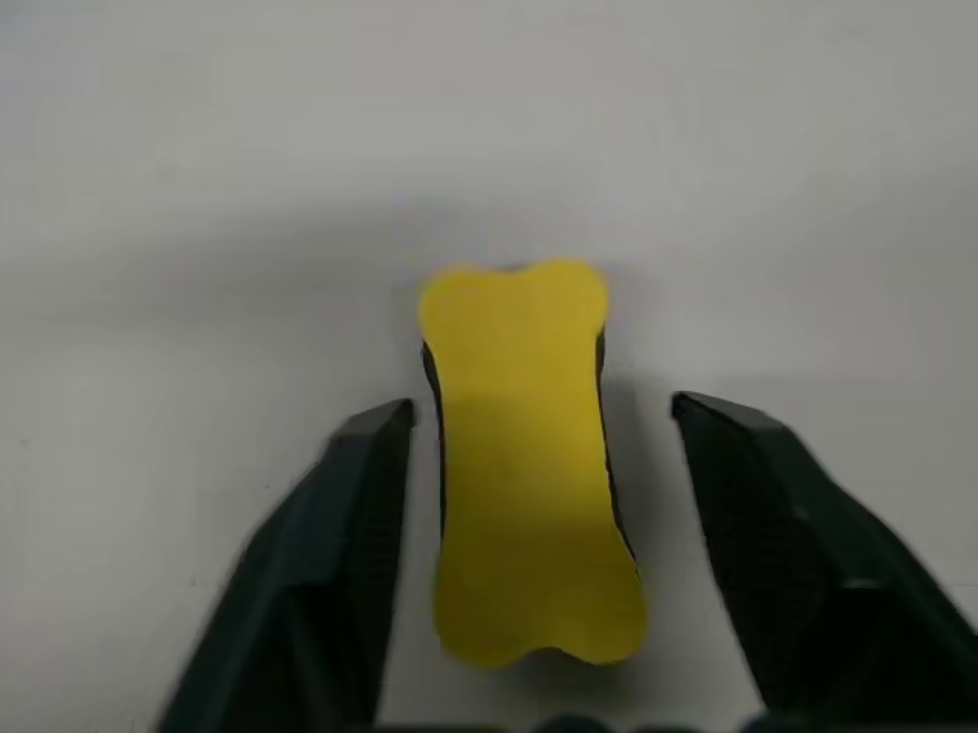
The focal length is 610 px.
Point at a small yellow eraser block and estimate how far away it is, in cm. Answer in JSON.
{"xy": [538, 571], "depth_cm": 9.1}
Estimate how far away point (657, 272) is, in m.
0.13
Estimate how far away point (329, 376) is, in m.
0.13
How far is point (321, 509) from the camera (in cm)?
6.8
